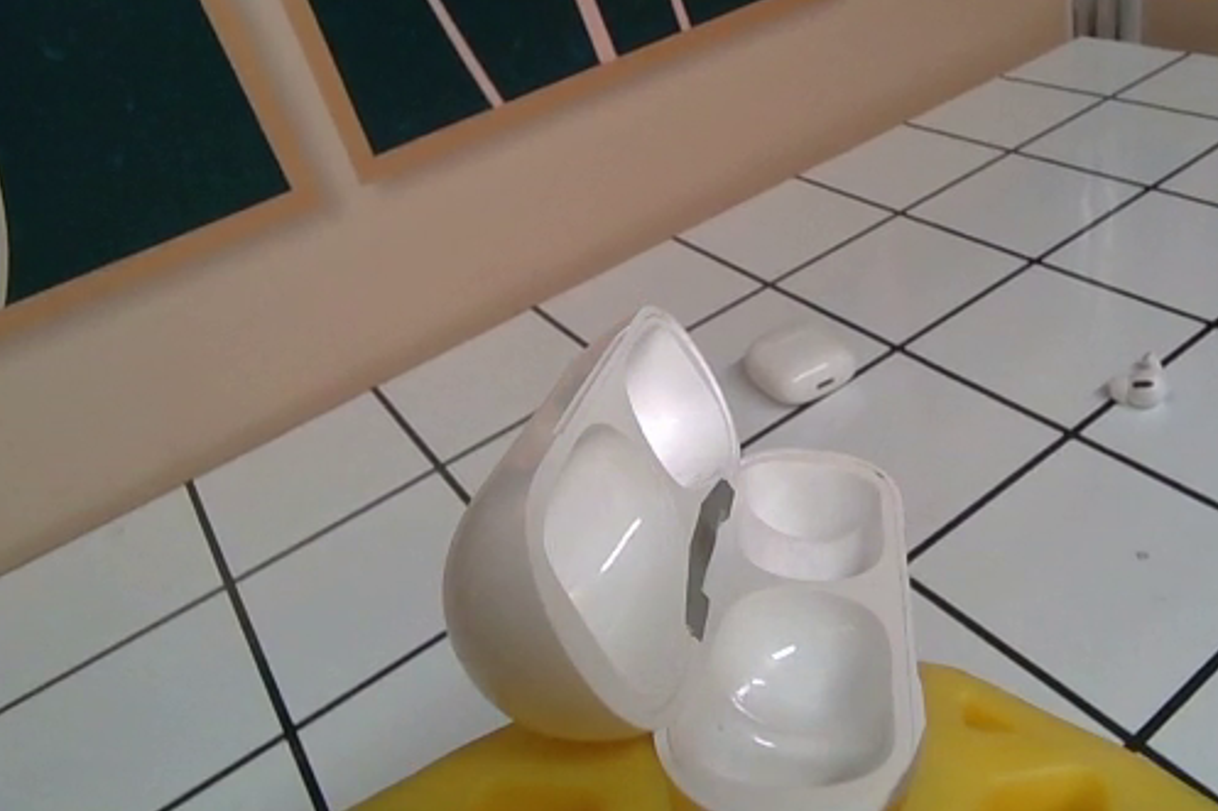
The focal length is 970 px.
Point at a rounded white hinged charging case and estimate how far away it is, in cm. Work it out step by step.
Location: (643, 581)
Edges: (505, 454), (913, 755)
Apparent size = √((913 − 505)² + (755 − 454)²) = 507 px
Actual size ≈ 4.0 cm
Depth = focal length × actual size ÷ apparent size = 970 × 4.0 ÷ 507 = 7.7 cm
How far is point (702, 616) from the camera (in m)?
0.086
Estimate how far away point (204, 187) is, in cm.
44.9
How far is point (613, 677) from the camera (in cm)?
7.0
